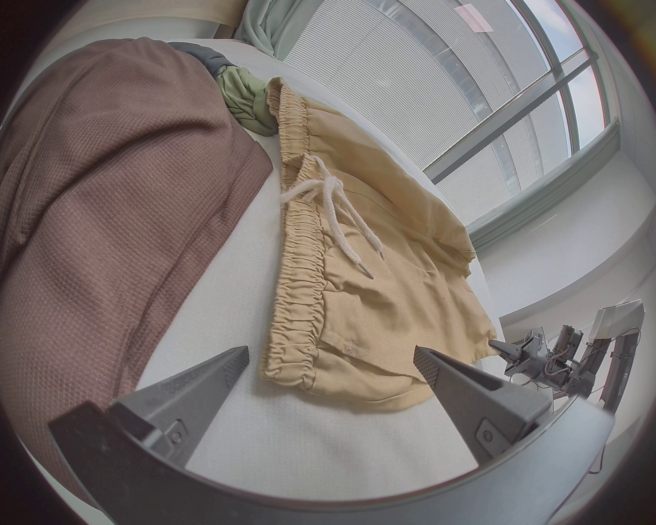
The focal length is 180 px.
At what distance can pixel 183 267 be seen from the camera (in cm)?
8.2

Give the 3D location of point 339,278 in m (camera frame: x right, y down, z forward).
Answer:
(0.008, 0.011, 0.126)

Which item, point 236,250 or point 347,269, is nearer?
point 236,250

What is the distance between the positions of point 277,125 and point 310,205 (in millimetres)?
139

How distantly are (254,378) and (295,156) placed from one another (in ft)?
0.594

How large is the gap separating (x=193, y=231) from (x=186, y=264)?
20 millimetres

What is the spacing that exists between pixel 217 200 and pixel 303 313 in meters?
0.094

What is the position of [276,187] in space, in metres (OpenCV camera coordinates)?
(-0.048, -0.071, 0.156)

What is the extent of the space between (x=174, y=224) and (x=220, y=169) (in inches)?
2.13

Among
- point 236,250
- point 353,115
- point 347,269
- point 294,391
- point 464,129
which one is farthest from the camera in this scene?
point 464,129

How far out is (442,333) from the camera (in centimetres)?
21.0

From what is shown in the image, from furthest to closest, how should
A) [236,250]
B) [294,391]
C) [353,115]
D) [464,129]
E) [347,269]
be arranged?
[464,129], [353,115], [347,269], [236,250], [294,391]

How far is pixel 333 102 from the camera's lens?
0.551 m

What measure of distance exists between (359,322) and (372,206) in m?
0.139

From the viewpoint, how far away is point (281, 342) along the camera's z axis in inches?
3.45

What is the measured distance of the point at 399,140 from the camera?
106.1cm

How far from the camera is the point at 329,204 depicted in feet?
0.444

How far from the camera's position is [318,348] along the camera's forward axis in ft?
0.315

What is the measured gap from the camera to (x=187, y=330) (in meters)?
0.073

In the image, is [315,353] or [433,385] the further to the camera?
[315,353]

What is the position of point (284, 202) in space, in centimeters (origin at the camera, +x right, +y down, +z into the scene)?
(-3.5, -4.9, 13.8)

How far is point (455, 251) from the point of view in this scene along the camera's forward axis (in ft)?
0.981

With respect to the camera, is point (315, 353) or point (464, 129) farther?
point (464, 129)
